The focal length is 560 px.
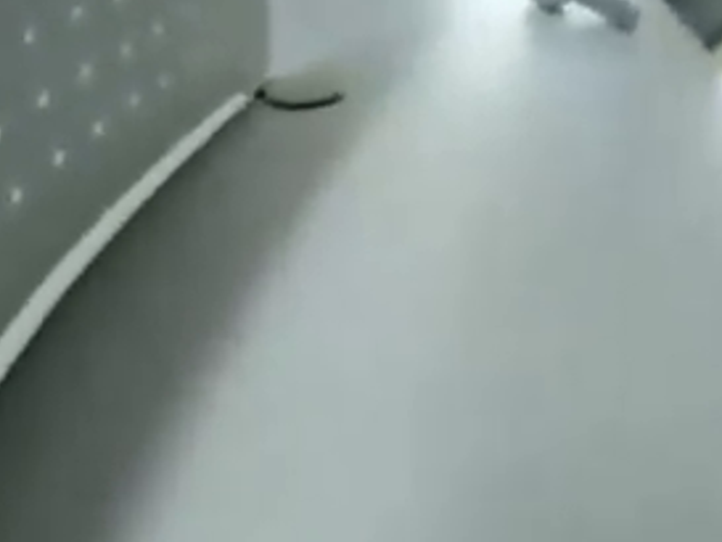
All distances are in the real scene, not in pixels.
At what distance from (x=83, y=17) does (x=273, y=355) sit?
15.6cm

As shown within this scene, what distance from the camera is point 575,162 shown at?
28.6cm

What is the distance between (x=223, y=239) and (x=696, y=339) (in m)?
0.196

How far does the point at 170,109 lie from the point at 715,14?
71.4 cm

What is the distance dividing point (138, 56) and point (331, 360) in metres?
0.168

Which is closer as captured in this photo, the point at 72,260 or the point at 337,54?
the point at 72,260

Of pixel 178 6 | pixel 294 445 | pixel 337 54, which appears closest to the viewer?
pixel 294 445

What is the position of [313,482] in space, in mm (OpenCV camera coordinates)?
(-15, 58, 149)

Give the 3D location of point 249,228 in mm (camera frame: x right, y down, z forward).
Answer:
(-48, -19, 240)

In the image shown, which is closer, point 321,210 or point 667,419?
point 667,419

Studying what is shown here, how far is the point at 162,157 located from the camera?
0.901 feet

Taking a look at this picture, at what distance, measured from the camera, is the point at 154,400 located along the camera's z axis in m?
0.172

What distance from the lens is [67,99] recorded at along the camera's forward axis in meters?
0.197

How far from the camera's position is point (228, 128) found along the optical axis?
0.320 meters

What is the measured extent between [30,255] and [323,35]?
34.0 centimetres

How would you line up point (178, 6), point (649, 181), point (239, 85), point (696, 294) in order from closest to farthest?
point (696, 294) < point (178, 6) < point (649, 181) < point (239, 85)

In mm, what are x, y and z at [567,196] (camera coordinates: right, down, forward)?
(98, -38, 259)

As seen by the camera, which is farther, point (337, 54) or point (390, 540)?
point (337, 54)

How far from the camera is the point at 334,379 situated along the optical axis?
0.580 feet

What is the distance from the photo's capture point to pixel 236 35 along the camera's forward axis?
313mm

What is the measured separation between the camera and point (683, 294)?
0.672 ft

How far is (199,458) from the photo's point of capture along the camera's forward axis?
15.5 centimetres

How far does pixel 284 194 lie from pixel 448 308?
0.103m
